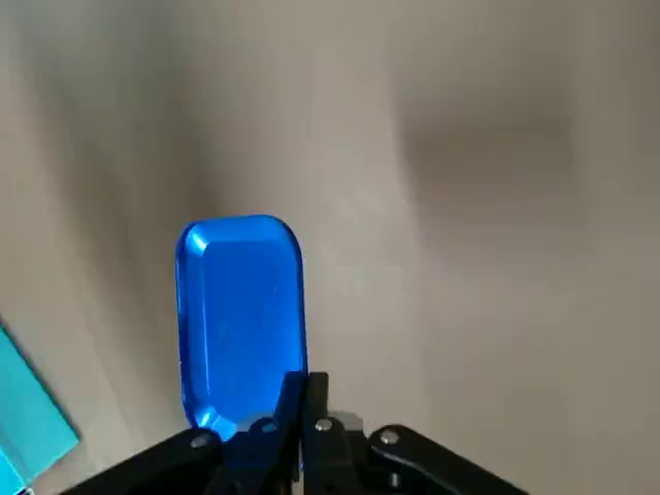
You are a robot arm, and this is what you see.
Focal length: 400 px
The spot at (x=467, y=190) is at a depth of 25.3 cm.
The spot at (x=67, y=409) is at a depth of 56.0 cm.
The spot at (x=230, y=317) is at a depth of 16.8 cm.
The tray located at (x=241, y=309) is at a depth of 16.7 cm.
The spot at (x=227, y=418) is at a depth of 16.9 cm.
